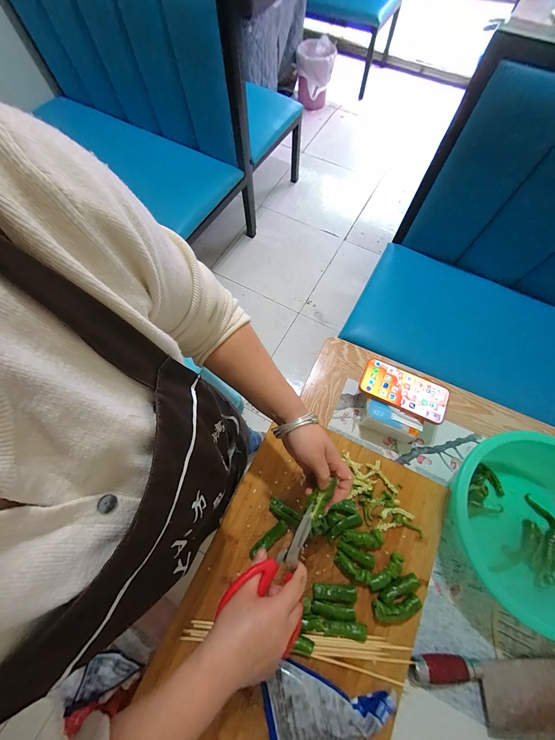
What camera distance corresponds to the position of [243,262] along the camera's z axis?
164.0cm

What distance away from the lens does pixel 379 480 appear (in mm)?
488

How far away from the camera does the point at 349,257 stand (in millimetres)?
1601

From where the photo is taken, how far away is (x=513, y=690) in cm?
40.9

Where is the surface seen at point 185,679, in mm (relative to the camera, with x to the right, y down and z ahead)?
(-82, 276, 243)

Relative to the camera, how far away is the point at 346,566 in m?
0.43

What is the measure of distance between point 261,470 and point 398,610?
0.29 m

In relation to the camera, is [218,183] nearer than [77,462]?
No

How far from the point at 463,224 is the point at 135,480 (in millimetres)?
1352

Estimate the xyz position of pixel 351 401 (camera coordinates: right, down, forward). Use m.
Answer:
(0.156, 0.066, 0.578)

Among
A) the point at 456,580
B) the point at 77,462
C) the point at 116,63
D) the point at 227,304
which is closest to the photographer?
the point at 77,462

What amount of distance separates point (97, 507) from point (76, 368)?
0.09 m

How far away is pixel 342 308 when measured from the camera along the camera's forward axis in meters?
1.49

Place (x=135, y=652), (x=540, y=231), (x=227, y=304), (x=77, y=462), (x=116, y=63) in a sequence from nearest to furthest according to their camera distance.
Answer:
(x=77, y=462), (x=227, y=304), (x=135, y=652), (x=540, y=231), (x=116, y=63)

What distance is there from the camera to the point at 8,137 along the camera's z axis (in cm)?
12.4

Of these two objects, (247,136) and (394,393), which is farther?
(247,136)

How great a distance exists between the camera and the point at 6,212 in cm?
12.3

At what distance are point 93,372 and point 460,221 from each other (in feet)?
4.40

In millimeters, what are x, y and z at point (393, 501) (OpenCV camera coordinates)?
(202, 229, 473)

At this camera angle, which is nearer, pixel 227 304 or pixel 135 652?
pixel 227 304

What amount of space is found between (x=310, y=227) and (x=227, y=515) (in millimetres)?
1726

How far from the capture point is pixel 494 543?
47.8cm

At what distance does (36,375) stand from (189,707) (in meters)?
0.31
